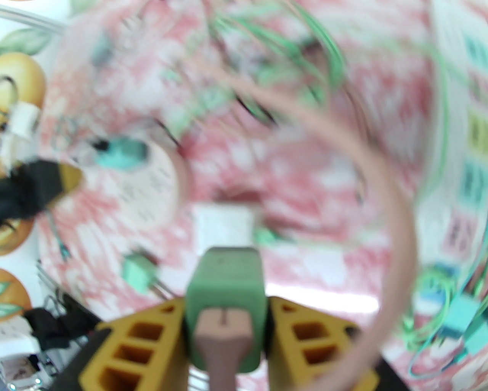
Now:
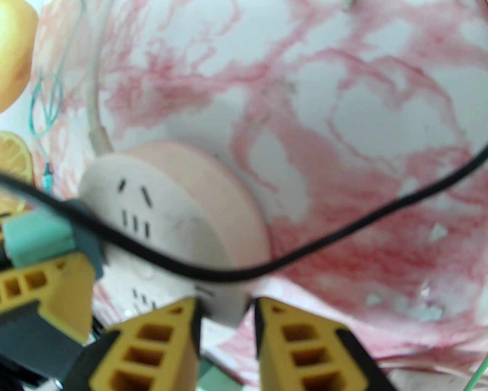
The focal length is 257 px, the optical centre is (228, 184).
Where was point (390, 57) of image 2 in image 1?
[184, 95]
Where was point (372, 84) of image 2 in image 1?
[180, 104]
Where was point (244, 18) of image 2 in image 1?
[152, 93]
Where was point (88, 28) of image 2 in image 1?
[95, 95]
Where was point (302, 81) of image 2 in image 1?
[165, 108]
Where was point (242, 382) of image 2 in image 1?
[158, 265]
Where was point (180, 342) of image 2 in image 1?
on the gripper
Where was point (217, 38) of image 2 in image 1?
[145, 100]
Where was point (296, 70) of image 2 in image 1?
[163, 106]
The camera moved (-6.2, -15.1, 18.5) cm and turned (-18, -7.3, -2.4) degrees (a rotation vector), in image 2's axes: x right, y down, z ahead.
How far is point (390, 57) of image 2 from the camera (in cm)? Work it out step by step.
Match in image 1: (184, 95)
Lens distortion: too large to triangulate
Depth ≈ 5.8 cm
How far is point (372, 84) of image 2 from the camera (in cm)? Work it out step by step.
Match in image 1: (180, 104)
Lens distortion: too large to triangulate
Depth ≈ 6.5 cm
